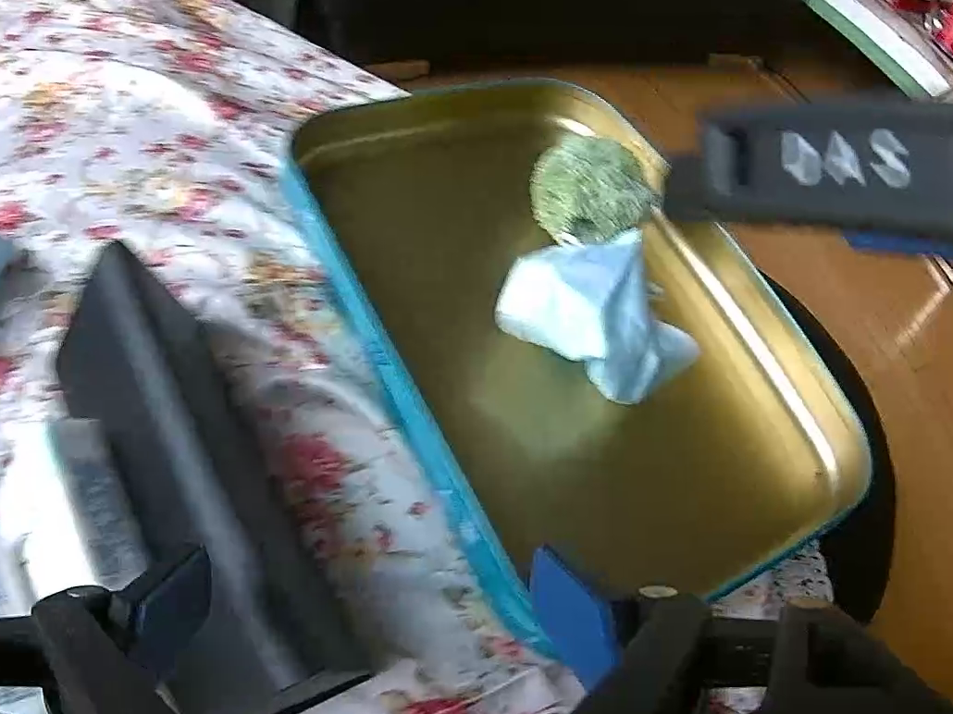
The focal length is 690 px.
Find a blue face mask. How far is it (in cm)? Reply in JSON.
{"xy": [577, 300], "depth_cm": 26.6}
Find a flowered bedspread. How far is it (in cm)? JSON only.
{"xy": [63, 95], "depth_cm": 37.4}
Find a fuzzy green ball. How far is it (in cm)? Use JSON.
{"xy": [587, 187], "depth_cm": 31.1}
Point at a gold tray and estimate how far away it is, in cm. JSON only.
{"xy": [690, 487], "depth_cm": 28.4}
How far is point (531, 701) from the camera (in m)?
0.218
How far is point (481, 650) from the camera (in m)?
0.226
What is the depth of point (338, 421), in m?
0.266
